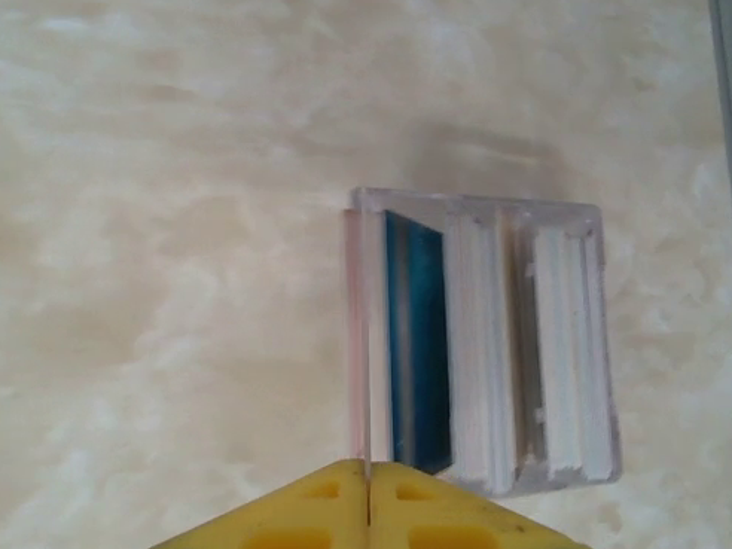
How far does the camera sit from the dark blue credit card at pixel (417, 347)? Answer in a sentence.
The dark blue credit card at pixel (417, 347) sits 19.0 centimeters from the camera.
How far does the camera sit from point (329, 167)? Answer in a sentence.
Point (329, 167) sits 25.7 centimeters from the camera.
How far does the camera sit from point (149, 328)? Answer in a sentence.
Point (149, 328) sits 23.4 centimeters from the camera.
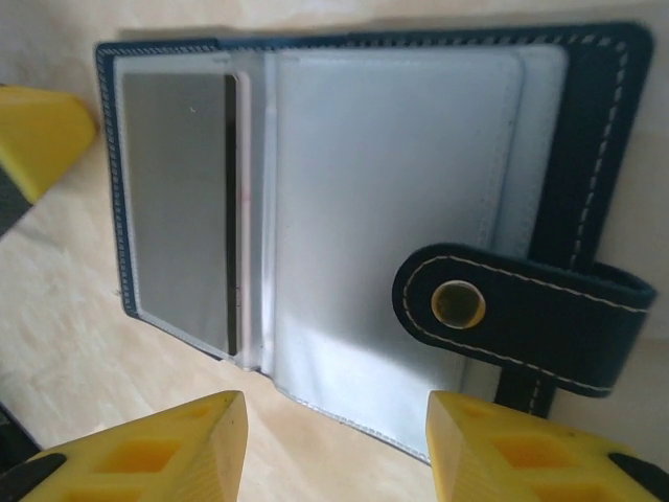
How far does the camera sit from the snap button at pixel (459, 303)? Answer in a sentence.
The snap button at pixel (459, 303) sits 8.1 centimeters from the camera.
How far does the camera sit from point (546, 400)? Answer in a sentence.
Point (546, 400) sits 8.7 centimeters from the camera.
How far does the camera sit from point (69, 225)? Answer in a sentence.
Point (69, 225) sits 19.9 centimeters from the camera.
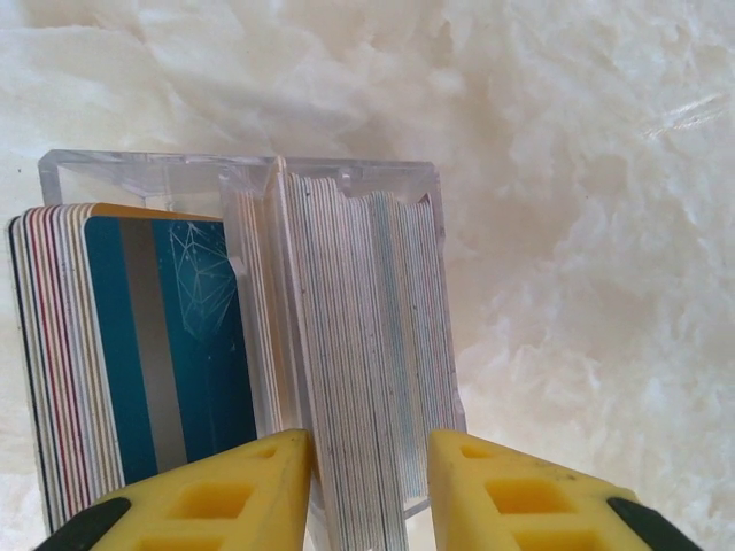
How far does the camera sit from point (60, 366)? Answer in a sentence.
Point (60, 366) sits 8.0 centimeters from the camera.
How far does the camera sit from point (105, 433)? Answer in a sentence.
Point (105, 433) sits 8.3 centimeters from the camera.
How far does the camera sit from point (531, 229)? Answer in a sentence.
Point (531, 229) sits 21.5 centimeters from the camera.
